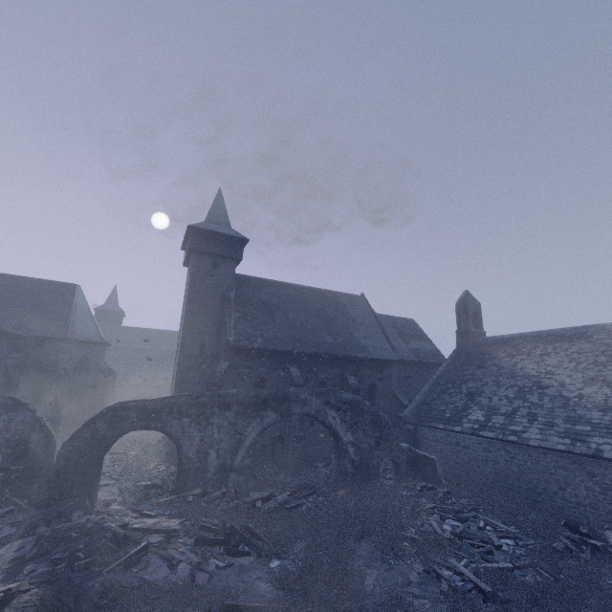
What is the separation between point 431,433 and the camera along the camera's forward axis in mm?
19234

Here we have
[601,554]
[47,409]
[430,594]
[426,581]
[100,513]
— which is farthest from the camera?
[47,409]

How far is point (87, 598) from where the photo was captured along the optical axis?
6688mm

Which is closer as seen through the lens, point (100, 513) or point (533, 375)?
point (100, 513)

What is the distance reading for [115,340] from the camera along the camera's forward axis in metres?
50.0

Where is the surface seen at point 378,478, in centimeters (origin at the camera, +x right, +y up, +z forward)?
(379, -905, 1605)

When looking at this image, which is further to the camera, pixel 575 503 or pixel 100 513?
pixel 575 503

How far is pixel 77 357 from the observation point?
2247 cm

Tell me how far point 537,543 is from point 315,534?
722 cm

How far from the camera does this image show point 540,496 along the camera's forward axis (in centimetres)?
1361

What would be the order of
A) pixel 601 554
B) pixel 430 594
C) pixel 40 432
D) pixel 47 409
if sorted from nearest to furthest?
pixel 430 594 → pixel 601 554 → pixel 40 432 → pixel 47 409

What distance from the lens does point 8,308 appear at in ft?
71.1

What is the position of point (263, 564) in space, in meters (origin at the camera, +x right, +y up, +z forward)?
(-1.21, -7.36, 8.71)

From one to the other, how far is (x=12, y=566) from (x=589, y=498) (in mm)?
19370

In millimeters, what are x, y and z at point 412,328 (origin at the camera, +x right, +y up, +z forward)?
(10295, -2170, 29547)

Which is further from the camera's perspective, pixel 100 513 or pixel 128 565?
pixel 100 513

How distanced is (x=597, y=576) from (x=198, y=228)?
79.0 ft

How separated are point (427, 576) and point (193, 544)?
694 centimetres

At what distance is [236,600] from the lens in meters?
6.89

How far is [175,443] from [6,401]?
684cm

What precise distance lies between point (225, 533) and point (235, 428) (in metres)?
4.66

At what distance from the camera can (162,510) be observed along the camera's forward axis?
12.1 meters

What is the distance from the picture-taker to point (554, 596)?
7438mm
